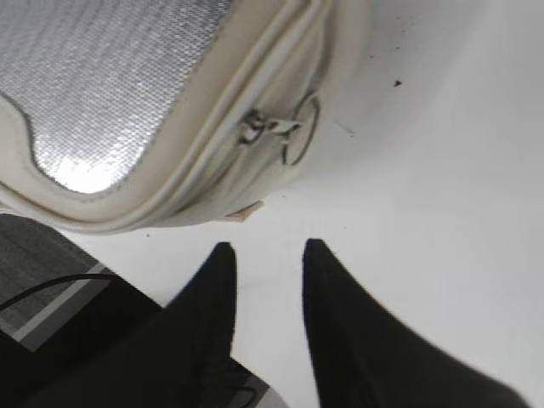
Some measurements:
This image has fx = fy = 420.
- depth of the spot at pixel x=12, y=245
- 1.35 metres
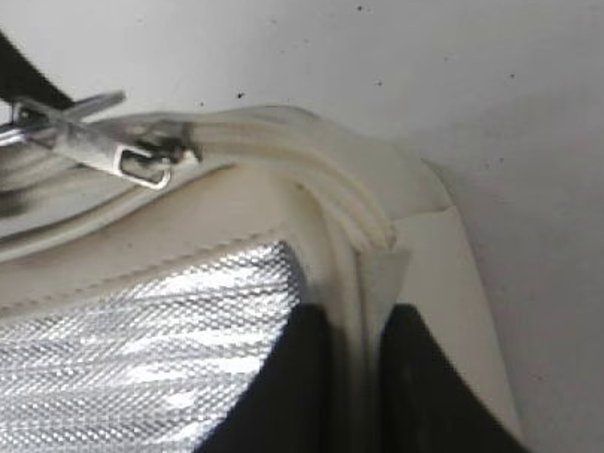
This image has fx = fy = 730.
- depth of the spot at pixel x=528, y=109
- 0.23 metres
